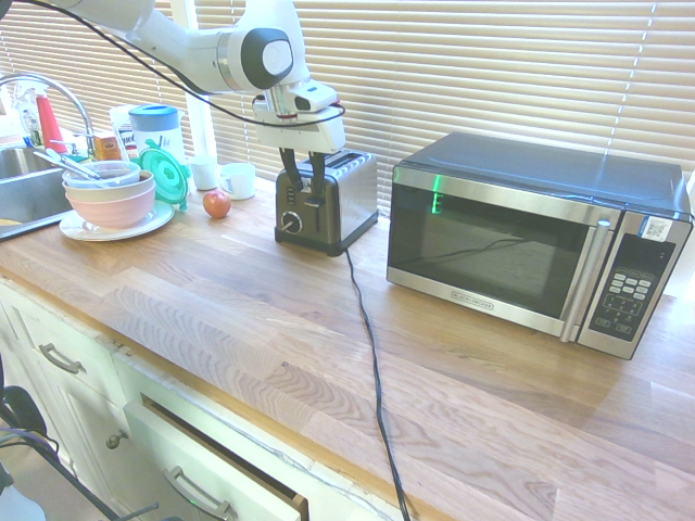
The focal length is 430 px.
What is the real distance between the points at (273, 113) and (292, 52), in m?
0.14
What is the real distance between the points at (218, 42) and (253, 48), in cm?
5.8
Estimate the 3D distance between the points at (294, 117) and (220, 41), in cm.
17.7
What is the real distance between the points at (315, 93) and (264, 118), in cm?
14.9
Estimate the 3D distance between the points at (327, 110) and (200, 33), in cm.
22.3
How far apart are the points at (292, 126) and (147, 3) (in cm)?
34.1
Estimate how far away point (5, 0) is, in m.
0.33
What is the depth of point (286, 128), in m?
0.80
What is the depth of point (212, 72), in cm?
65.4
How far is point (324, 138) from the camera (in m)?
0.76
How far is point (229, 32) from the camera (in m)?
0.62
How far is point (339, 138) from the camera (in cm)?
75.2
